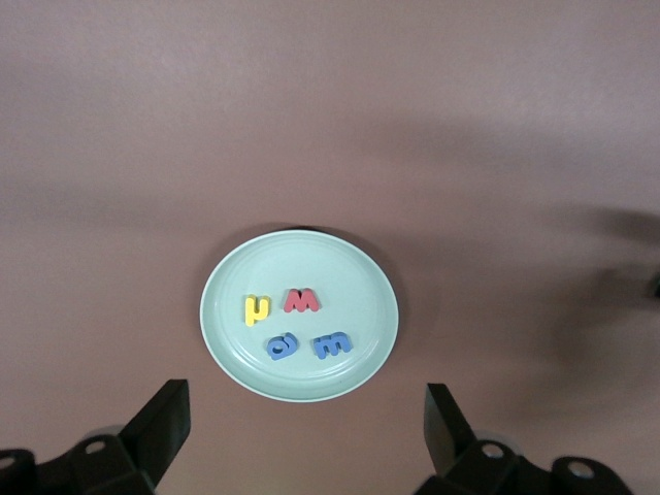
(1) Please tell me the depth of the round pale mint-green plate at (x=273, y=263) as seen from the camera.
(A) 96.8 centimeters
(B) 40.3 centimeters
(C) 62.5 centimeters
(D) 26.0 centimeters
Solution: (B)
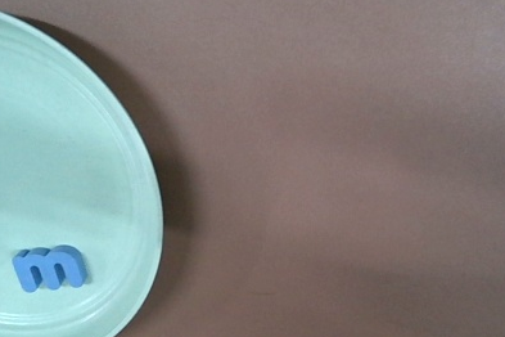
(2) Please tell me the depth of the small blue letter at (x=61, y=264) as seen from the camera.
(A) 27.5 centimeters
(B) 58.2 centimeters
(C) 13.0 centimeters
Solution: (A)
